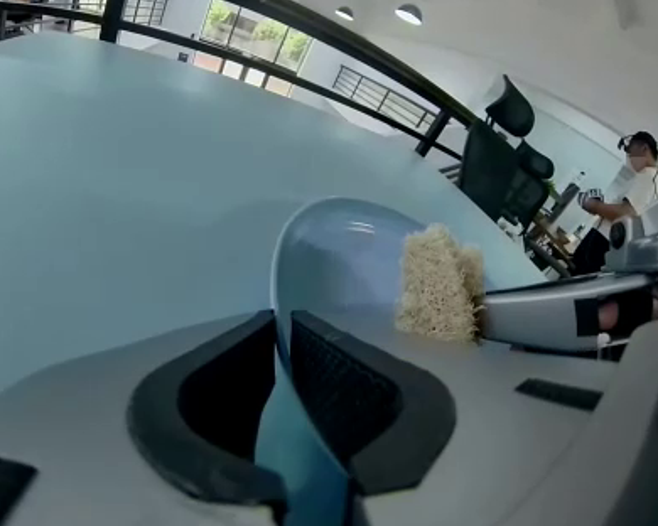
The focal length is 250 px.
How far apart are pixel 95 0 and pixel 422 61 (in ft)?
21.526

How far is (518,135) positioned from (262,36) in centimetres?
669.3

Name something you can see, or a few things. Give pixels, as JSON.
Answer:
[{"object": "sponge", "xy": [437, 285]}]

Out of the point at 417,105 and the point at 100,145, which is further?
the point at 417,105

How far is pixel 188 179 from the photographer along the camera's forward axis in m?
0.187

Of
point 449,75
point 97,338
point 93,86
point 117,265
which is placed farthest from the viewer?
point 449,75

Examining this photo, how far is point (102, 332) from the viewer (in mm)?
93

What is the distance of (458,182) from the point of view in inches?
32.42

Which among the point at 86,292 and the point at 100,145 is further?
the point at 100,145

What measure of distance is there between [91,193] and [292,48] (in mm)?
7303

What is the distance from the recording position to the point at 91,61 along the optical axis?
216 mm

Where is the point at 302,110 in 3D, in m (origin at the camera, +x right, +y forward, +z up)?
(-0.058, 0.542, 0.371)

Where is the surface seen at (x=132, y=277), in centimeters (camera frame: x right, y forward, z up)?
(-10.4, 11.7, -1.4)

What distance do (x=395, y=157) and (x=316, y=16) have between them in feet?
1.751

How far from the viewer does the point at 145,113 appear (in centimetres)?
21.1

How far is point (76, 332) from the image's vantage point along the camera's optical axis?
8.5 centimetres

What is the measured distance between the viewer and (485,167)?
872mm

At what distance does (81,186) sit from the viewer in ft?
0.399
